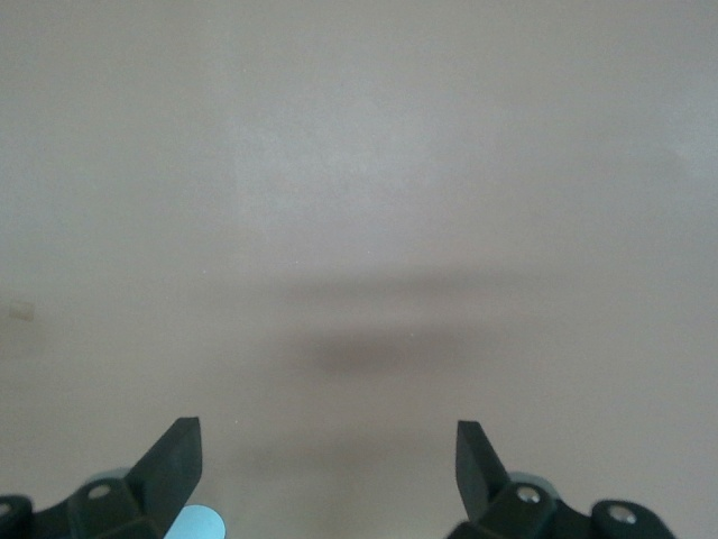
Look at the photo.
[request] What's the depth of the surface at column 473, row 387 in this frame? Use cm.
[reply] 56.3cm
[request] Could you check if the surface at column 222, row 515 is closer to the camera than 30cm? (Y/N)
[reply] N
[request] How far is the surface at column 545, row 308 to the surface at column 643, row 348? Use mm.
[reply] 142mm
